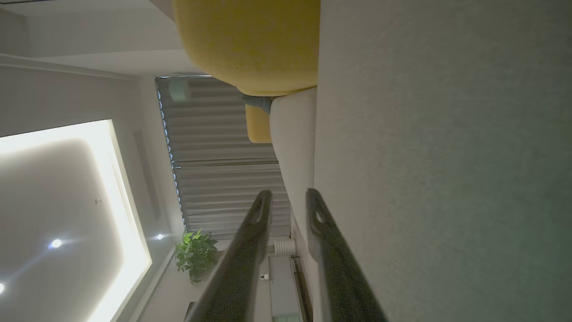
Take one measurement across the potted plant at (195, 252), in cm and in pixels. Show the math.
Actual span ~ 78.6 cm
Endpoints: (180, 270), (211, 236)
Span in pixels = sqrt((211 - 180)**2 + (270 - 236)**2) = 46 px
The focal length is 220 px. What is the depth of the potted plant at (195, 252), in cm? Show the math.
Distance from the camera = focal length * actual span / span in pixels = 220 * 78.6 / 46 = 375.9 cm
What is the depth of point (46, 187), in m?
2.04
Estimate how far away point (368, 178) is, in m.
0.21
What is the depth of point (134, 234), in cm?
332.4
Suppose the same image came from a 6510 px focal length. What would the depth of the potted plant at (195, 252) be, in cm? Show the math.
Distance from the camera = focal length * actual span / span in pixels = 6510 * 78.6 / 46 = 11123.6 cm
